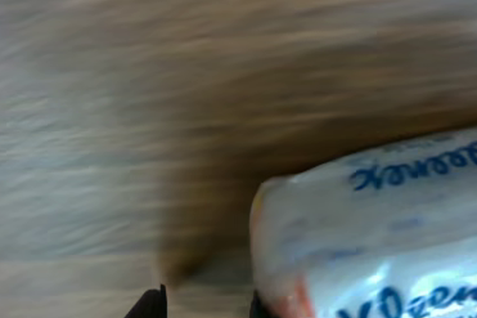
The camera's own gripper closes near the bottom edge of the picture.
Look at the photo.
| gripper-frame vertical shift to the packet (cm; positive means up) | 3.2 |
| sideways move to the packet (cm; positive means right) | 3.6 |
